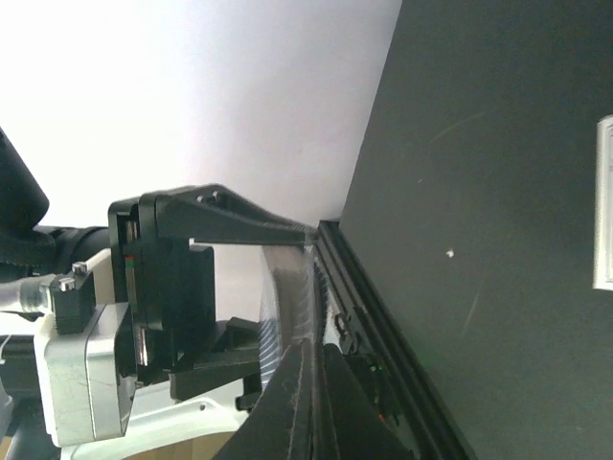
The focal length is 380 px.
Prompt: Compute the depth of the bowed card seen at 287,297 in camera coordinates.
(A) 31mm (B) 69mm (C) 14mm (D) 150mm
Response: D

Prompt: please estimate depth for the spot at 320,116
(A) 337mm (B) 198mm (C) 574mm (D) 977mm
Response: C

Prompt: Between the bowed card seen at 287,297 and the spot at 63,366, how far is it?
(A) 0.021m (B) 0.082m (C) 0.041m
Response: B

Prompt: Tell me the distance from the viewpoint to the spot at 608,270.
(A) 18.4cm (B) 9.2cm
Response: A

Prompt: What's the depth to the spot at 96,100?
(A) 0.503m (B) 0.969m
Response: A

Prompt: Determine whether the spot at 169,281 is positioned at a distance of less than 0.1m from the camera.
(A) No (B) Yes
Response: A

